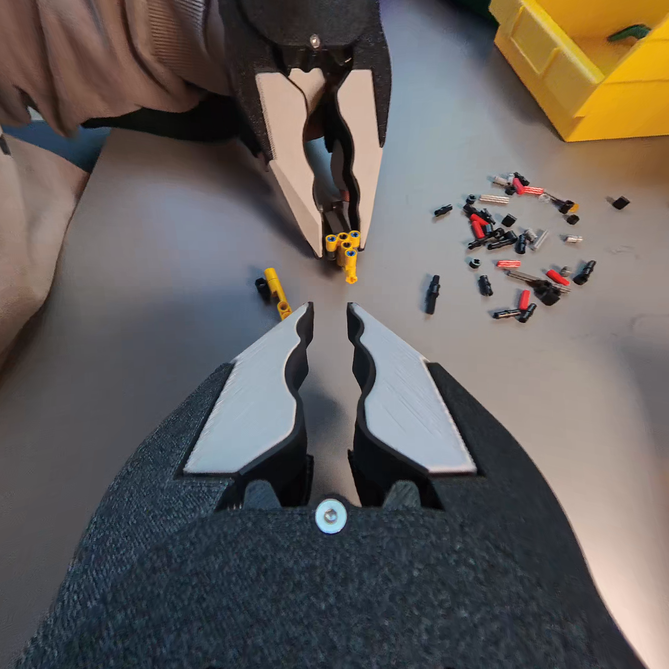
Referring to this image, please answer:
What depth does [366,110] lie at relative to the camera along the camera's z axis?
172mm

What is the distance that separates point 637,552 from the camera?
0.466 feet

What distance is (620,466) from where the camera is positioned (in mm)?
158

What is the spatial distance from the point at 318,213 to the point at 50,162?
23.6 cm

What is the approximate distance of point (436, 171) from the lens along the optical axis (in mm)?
250

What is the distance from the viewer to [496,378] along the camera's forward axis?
6.93 inches

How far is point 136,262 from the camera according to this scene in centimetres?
19.9

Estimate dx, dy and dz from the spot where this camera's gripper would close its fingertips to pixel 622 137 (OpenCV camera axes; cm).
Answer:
(28.3, -17.8, 12.3)

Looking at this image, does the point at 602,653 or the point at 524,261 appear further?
the point at 524,261

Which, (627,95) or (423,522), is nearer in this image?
(423,522)

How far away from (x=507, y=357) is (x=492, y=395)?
0.029 meters

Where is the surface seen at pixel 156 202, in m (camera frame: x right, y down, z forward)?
(-0.141, -0.104, 0.223)

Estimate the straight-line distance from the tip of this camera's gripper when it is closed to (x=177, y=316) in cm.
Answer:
10.8

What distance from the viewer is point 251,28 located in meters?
0.144

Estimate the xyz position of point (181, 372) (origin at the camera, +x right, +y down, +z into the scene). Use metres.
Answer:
(-0.093, 0.023, 0.170)

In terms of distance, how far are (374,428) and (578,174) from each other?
1.071ft

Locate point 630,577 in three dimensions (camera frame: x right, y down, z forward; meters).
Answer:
(0.145, 0.119, 0.138)

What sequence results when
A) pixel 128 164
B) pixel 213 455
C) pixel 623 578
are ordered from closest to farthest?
pixel 213 455, pixel 623 578, pixel 128 164

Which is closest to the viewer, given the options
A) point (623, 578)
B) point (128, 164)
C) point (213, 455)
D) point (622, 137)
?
point (213, 455)

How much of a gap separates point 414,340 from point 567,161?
0.800 ft

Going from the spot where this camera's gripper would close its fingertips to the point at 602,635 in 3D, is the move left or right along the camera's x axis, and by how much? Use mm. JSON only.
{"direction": "right", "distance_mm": 40}

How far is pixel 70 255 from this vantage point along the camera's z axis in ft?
0.656

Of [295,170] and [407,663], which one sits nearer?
[407,663]

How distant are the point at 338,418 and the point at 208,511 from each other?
0.112 m

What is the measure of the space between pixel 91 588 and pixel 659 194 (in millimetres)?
418

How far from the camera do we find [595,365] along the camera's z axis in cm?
18.2

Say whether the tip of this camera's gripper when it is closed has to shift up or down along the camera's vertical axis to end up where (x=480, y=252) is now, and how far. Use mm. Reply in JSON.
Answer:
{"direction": "up", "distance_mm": 49}
